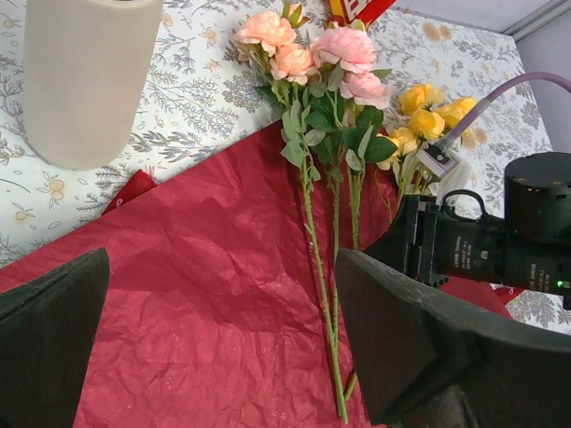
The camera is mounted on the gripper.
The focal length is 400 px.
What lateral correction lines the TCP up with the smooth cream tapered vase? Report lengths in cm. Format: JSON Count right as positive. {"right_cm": -7.5}
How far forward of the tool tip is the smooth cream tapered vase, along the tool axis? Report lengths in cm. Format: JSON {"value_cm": 13.7}
